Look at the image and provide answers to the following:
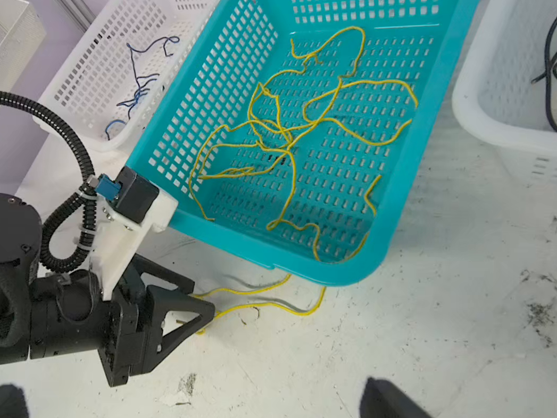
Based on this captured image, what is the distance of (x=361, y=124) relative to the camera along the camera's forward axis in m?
0.41

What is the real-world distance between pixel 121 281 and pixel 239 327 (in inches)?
5.28

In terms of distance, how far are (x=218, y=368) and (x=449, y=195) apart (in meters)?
0.25

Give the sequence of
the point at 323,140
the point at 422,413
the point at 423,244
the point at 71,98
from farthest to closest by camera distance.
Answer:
the point at 71,98
the point at 323,140
the point at 423,244
the point at 422,413

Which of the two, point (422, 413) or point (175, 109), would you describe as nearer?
point (422, 413)

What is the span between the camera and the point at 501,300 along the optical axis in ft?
1.02

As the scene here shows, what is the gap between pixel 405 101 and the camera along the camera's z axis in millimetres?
408

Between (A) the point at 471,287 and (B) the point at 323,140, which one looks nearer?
(A) the point at 471,287

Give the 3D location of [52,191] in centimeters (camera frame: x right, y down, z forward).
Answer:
(-39.5, -2.7, 55.7)

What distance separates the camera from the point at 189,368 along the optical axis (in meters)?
0.35

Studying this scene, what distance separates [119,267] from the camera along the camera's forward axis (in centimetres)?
24.5

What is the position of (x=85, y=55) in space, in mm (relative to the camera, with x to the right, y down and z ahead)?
(-322, -244, 539)

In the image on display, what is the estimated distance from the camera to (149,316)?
0.26 meters

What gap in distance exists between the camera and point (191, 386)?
13.51 inches

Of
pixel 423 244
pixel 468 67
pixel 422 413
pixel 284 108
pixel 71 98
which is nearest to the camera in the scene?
pixel 422 413

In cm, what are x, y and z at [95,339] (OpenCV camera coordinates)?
(-13.8, 9.3, 24.9)

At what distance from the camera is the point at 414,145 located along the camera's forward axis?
0.26m

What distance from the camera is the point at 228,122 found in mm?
451

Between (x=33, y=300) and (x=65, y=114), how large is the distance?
0.42 metres

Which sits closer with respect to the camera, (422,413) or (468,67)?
(422,413)

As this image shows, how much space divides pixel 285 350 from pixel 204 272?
0.386ft

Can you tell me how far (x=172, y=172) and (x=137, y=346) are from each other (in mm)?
194

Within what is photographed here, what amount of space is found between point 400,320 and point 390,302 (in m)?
0.01
